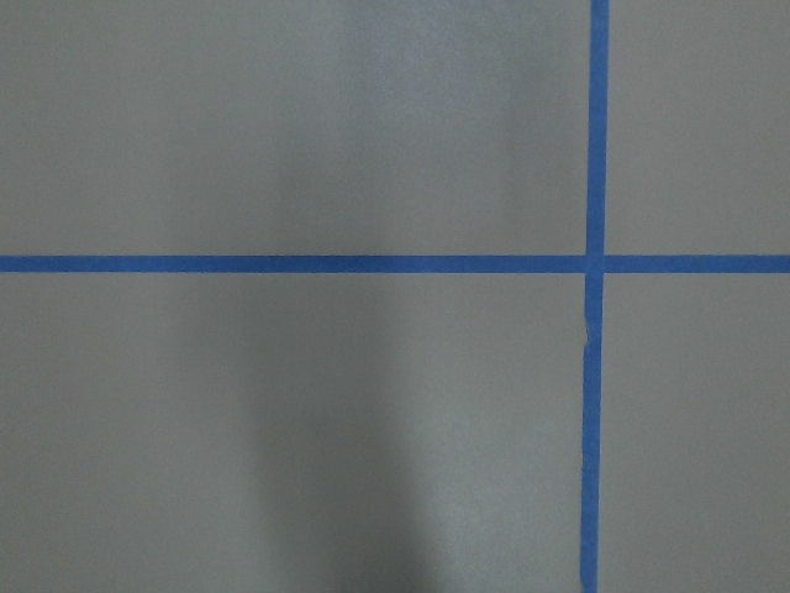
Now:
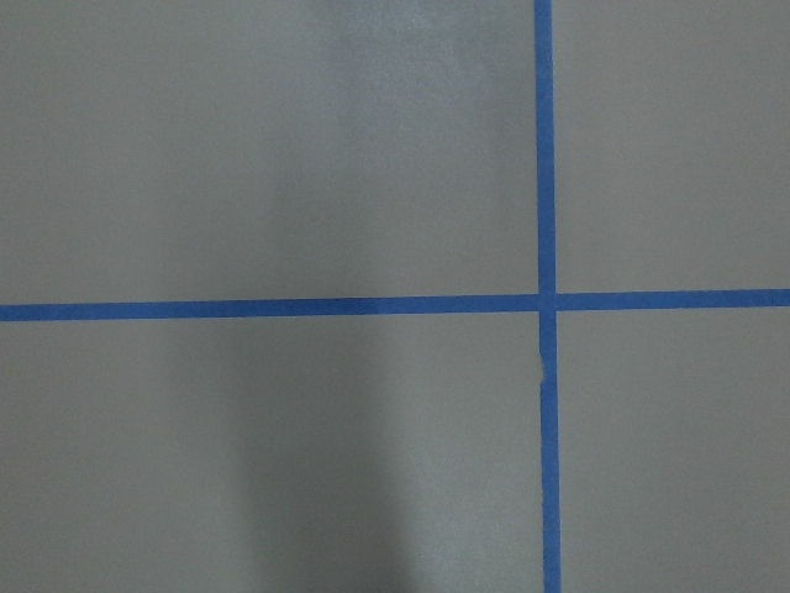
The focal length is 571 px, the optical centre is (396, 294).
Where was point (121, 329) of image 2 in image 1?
[133, 283]
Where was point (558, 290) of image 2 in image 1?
[607, 252]
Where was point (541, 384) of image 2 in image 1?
[584, 352]
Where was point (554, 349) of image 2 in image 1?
[600, 314]
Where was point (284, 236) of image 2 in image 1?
[311, 186]
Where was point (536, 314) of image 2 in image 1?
[582, 276]
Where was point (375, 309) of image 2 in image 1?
[408, 268]
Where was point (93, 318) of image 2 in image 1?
[102, 271]
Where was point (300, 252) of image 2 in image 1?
[328, 204]
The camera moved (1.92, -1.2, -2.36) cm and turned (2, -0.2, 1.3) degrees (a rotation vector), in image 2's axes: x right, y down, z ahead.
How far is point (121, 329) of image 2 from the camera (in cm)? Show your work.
In image 1: (133, 283)
Lens distortion: small
With the camera's turn undone = (133, 283) rotated by (-2, 0.2, -1.3) degrees = (135, 309)
Parallax in y = 309 − 329 = -20 px
Pixels from centre = 309 − 294 = 15 px
Depth = (focal length × move down − pixels from centre × move ahead) ÷ parallax = (571 × (-1.2) − 15 × (-2.36)) ÷ (-20) = (-685.2 − (-35.4)) ÷ (-20) = -649.8 ÷ (-20) = 32.5 cm
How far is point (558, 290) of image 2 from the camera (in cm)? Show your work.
In image 1: (607, 252)
Lens distortion: small
With the camera's turn undone = (607, 252) rotated by (-2, 0.2, -1.3) degrees = (608, 267)
Parallax in x = 608 − 558 = 50 px
Pixels from centre = 608 − 396 = 212 px
Depth = (focal length × move right − pixels from centre × move ahead) ÷ parallax = (571 × 1.92 − 212 × (-2.36)) ÷ 50 = (1096.32 − (-500.32)) ÷ 50 = 1596.64 ÷ 50 = 31.9 cm
